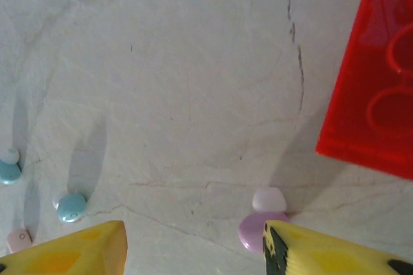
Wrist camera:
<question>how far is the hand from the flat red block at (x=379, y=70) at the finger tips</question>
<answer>0.074m</answer>
